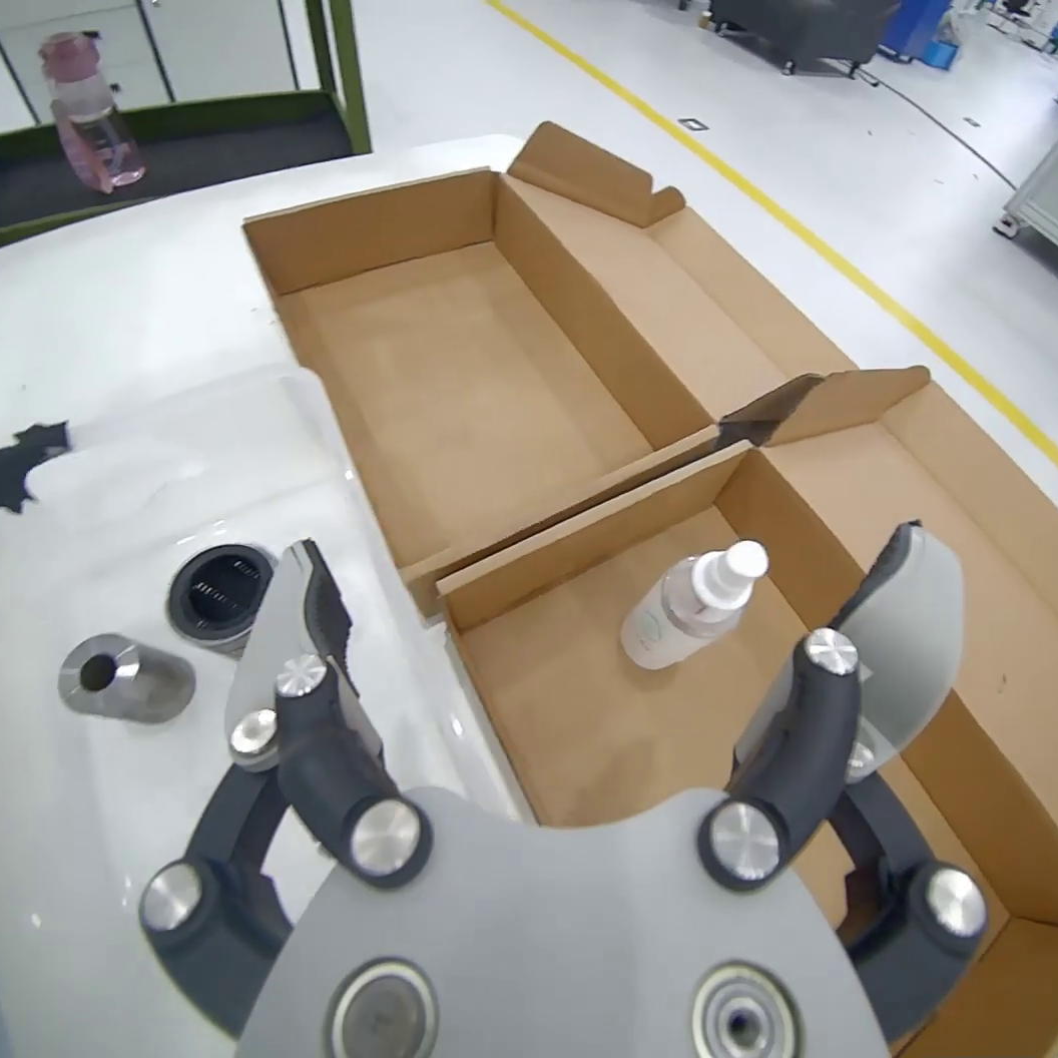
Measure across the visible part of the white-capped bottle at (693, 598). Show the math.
Real size: about 3.7 cm
Endpoints: (674, 566), (718, 638)
Size in the image = sqrt((718 - 674)^2 + (638 - 566)^2) = 84 px
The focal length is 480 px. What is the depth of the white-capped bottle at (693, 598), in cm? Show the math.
Depth = focal length * real size / size in the image = 480 * 3.7 / 84 = 21.1 cm
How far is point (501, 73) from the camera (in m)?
2.128
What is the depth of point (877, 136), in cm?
244.0
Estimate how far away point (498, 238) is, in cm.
44.9
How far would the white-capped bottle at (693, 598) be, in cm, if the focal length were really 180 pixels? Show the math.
Depth = focal length * real size / size in the image = 180 * 3.7 / 84 = 7.9 cm
